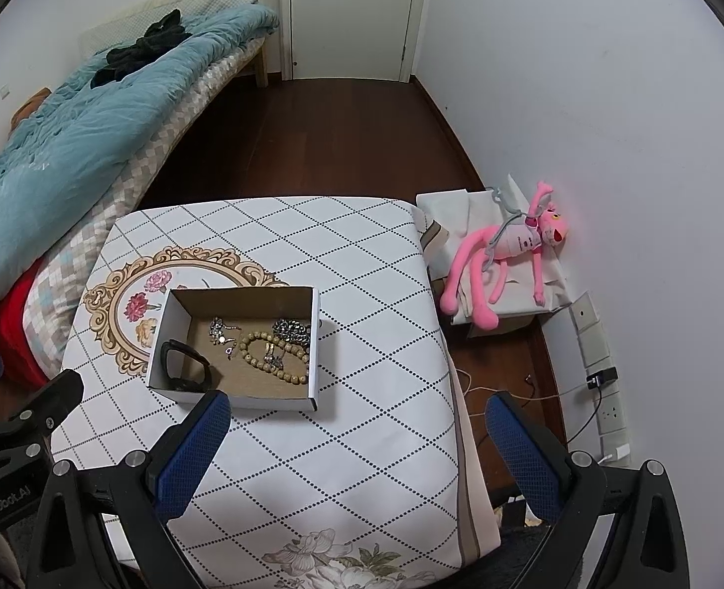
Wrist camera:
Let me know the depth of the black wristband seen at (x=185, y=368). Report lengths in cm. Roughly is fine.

33 centimeters

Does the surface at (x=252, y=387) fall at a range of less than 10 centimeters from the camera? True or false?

false

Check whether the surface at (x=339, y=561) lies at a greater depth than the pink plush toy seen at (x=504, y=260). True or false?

false

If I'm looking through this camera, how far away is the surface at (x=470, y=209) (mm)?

853 millimeters

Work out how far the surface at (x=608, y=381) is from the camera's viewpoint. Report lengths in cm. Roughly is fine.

49 centimeters

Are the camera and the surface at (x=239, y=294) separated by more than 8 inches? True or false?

true

